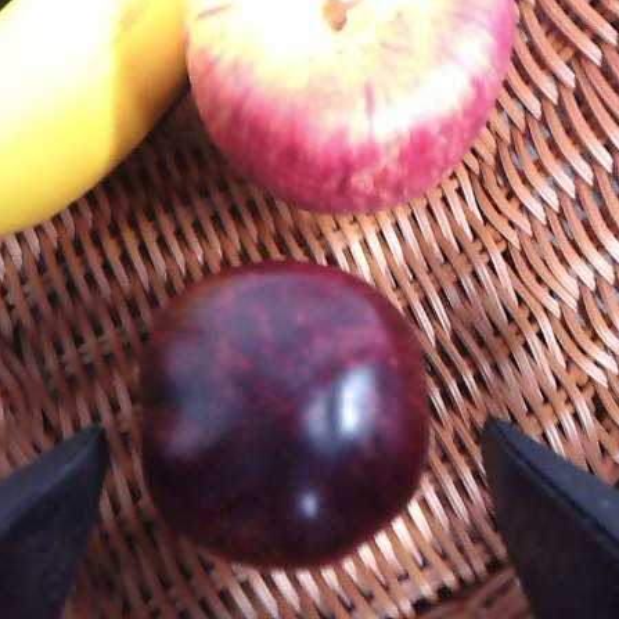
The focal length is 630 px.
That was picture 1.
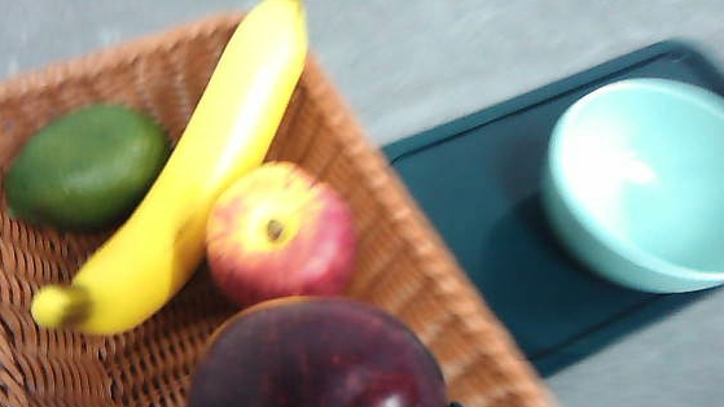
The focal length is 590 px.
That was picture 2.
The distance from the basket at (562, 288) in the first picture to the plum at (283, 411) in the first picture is 96 millimetres.
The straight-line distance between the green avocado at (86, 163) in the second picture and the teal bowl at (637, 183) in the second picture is 317 millimetres.
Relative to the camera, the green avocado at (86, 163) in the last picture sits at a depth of 284 millimetres.
